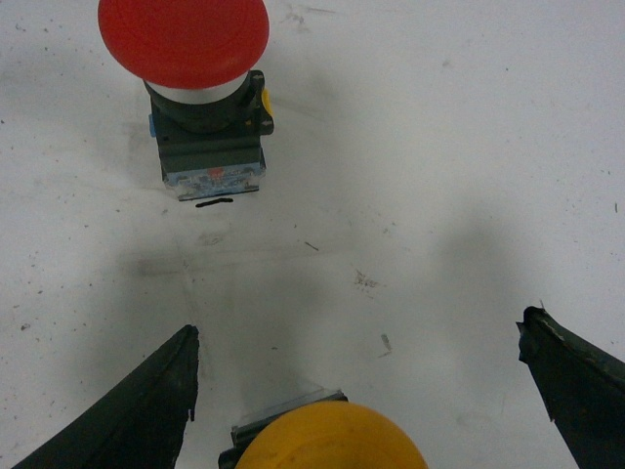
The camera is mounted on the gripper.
How far forward is the red-capped button, measured from the fingertips along where the gripper points? Reply in plain English.
That'd be 0.024 m.
Sideways distance, fingertips to the red-capped button? Reply in plain English.
That's 0.036 m to the left.
